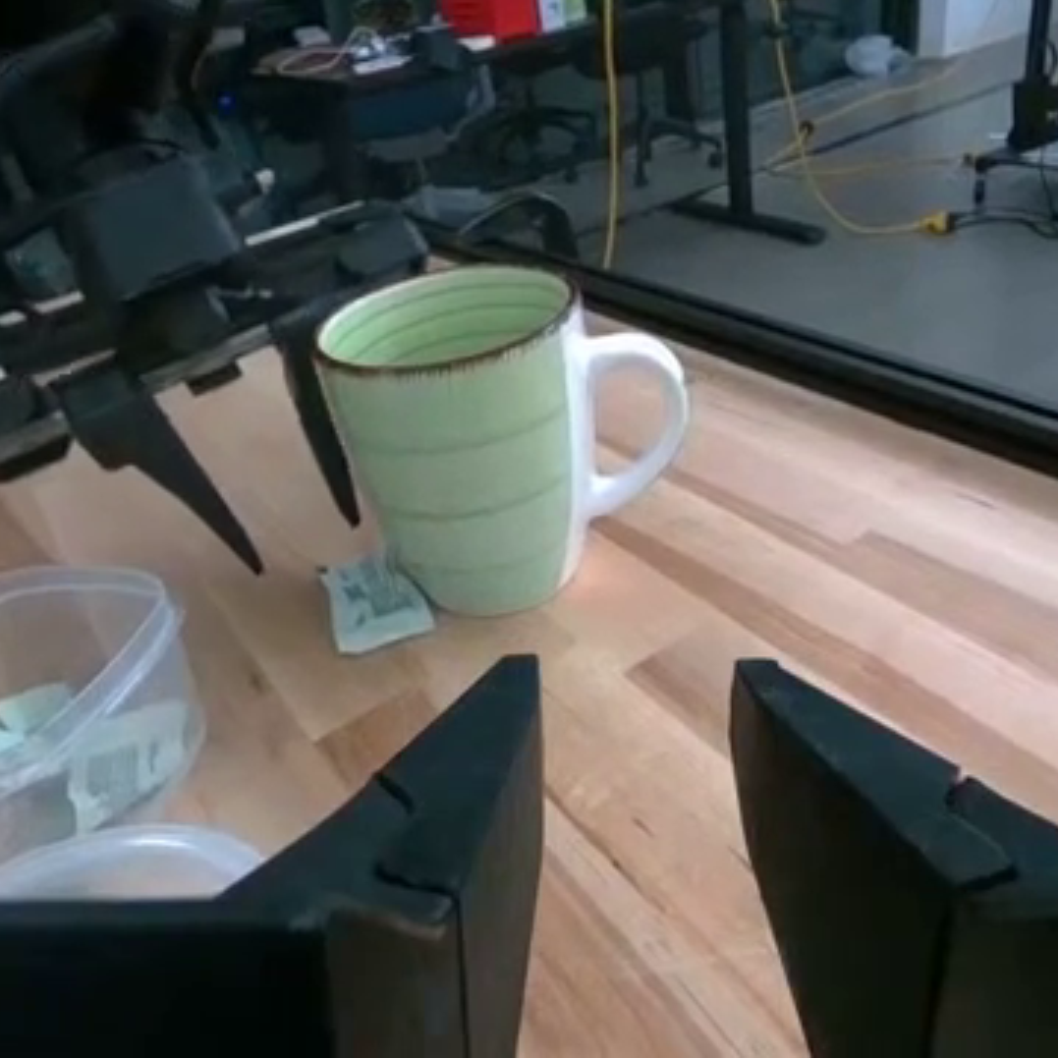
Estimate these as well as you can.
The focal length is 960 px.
Let me know whether the cup @ [470, 425] exceeds 7 in in width.
No.
The packet @ [372, 599] is how far from the camera in inches? No need to be exact.
About 14 in.
